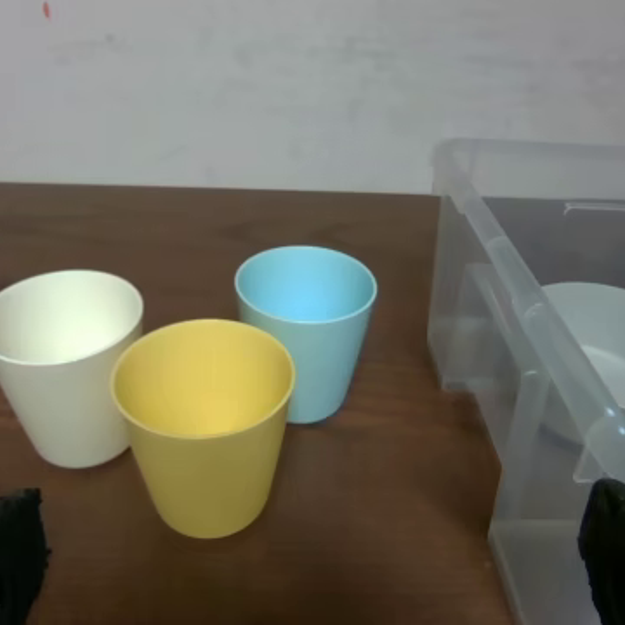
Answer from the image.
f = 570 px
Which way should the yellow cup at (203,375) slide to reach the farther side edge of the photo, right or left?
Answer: Right
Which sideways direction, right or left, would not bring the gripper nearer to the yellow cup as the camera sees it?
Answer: Right
